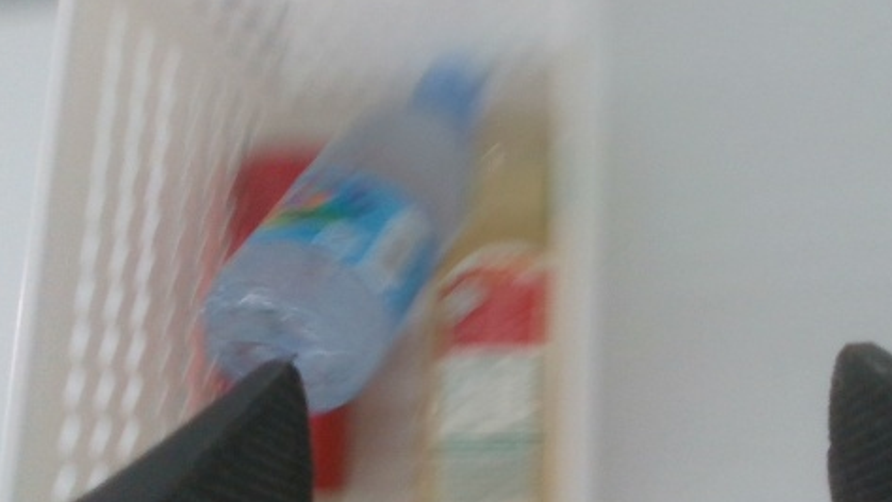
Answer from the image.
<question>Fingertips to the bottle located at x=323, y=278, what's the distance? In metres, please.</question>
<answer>0.190 m</answer>
